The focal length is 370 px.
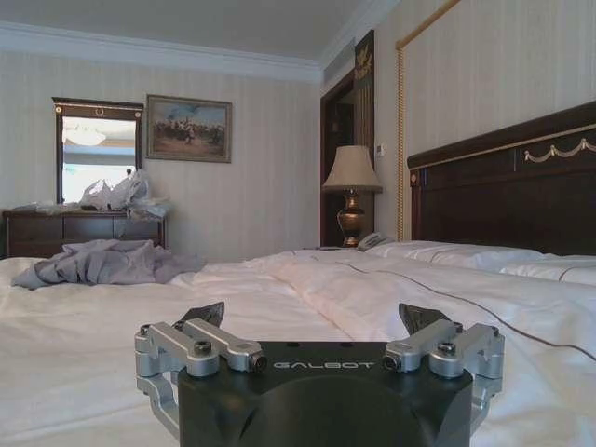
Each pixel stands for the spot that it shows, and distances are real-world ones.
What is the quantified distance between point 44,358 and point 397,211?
225.5 cm

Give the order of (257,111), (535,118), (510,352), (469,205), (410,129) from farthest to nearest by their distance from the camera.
(257,111) > (410,129) > (469,205) > (535,118) > (510,352)

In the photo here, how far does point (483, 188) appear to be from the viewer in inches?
66.43

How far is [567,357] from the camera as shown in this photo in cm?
38.7

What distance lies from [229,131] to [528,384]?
360.8 cm

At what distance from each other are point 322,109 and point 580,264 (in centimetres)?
327.1

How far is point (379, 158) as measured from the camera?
8.931ft

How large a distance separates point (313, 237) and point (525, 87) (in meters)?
2.619

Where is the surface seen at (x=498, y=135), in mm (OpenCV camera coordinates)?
(892, -390, 1580)

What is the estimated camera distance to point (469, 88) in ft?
6.019

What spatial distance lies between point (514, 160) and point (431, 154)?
535mm

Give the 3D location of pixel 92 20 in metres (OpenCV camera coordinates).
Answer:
(-1.716, -1.740, 3.085)

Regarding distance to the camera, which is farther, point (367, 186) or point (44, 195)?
point (44, 195)

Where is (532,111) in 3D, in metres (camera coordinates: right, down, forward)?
(0.985, -0.471, 1.498)

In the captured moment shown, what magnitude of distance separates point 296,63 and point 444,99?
7.426 ft

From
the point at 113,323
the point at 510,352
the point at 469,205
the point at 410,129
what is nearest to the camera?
the point at 510,352

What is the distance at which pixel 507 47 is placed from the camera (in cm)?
162.0

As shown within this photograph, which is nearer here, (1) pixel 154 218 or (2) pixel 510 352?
(2) pixel 510 352

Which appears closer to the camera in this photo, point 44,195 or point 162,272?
point 162,272

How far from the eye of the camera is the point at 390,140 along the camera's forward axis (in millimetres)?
2574

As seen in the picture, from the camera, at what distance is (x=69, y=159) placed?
324.8 cm

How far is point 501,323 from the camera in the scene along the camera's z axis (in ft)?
1.628

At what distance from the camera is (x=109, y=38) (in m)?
3.343
